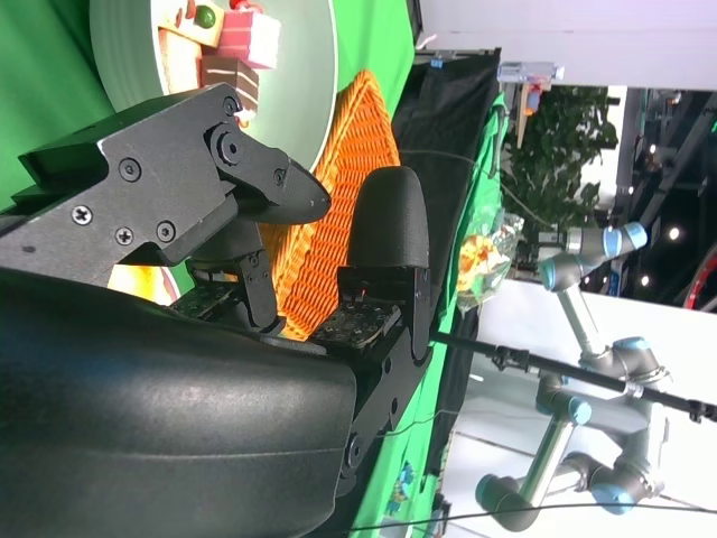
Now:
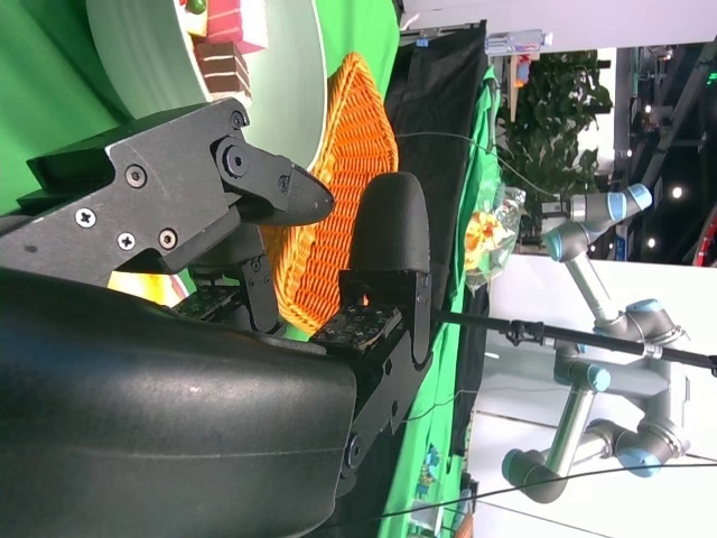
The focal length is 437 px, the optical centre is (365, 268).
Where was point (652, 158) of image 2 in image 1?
[653, 197]
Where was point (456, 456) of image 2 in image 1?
[431, 476]
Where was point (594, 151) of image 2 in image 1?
[596, 185]
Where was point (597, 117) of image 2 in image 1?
[602, 151]
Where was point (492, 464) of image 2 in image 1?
[466, 487]
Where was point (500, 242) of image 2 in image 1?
[494, 267]
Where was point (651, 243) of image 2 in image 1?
[644, 281]
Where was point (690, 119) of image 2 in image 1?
[692, 163]
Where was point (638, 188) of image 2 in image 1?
[633, 227]
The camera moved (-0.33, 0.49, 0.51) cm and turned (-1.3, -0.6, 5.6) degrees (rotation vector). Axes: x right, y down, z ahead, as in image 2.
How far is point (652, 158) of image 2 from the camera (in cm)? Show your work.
In image 1: (653, 197)
Lens distortion: small
Without the rotation = (653, 197) rotated by (1.3, 0.6, -5.6) degrees = (652, 158)
Shift in x = 652 - 652 = 0 px, too small to triangulate
Depth ≈ 417.8 cm
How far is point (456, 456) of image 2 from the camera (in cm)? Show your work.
In image 1: (431, 476)
Lens distortion: small
Without the rotation = (431, 476) rotated by (1.3, 0.6, -5.6) degrees = (454, 457)
Shift in x = 454 - 456 = -2 px, too small to triangulate
Depth ≈ 121.8 cm
